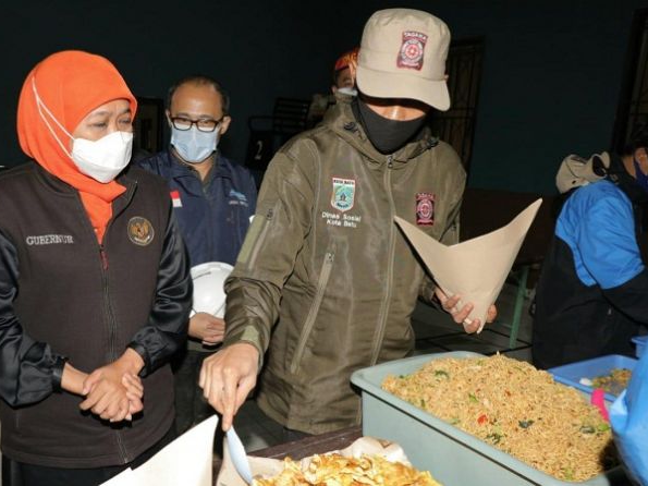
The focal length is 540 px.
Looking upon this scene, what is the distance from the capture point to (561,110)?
5900 millimetres

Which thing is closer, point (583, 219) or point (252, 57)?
point (583, 219)

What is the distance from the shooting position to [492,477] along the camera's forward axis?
0.89m

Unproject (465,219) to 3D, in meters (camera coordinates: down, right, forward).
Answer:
(-0.31, 1.86, 7.12)

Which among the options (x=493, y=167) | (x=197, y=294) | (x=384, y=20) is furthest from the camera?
(x=493, y=167)

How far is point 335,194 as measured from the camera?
1.38 m

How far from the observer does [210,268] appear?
2.03 meters

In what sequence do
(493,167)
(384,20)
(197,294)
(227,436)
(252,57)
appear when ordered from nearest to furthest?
1. (227,436)
2. (384,20)
3. (197,294)
4. (493,167)
5. (252,57)

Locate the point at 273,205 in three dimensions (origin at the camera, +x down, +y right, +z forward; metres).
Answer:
(-0.09, -0.12, 1.29)

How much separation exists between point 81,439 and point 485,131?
20.8 feet

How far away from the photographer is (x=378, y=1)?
8.61m

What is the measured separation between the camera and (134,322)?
1472 mm

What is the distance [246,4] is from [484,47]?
3819mm

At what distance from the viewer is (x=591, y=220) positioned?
2114 mm

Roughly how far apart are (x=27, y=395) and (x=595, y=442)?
1252mm

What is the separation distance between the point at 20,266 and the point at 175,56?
7240 mm

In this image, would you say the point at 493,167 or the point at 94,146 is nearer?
the point at 94,146

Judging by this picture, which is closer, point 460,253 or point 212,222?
point 460,253

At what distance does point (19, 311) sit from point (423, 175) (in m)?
1.11

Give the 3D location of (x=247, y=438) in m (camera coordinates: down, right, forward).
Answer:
(1.04, -0.41, 2.86)

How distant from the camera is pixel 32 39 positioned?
6.65 meters

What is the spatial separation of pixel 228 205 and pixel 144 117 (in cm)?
583

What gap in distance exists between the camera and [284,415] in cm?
144
